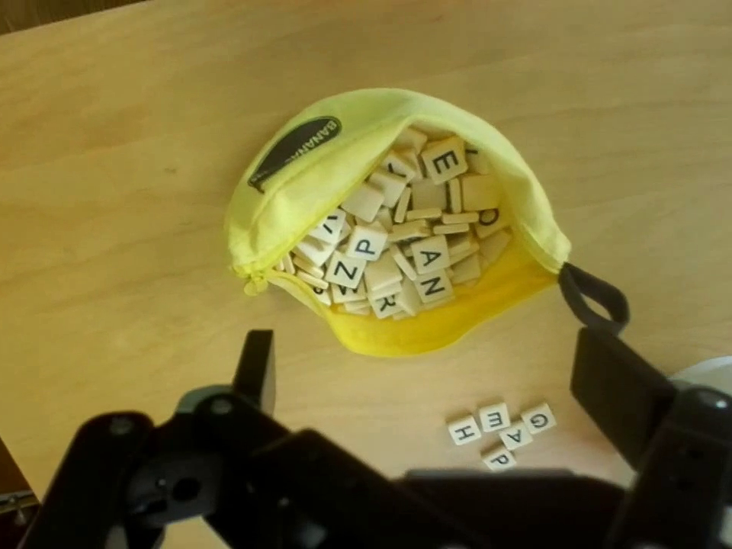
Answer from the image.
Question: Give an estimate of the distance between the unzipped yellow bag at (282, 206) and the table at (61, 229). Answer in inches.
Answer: Around 5.5 in, point to point.

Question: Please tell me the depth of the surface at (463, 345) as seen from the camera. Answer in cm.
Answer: Close to 36.3 cm.

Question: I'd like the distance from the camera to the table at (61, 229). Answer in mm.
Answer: It's roughly 303 mm from the lens.

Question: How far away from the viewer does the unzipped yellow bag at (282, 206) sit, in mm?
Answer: It's about 262 mm away.

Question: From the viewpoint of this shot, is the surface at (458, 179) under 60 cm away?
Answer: Yes

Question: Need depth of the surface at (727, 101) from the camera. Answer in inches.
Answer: It's about 12.1 in away.

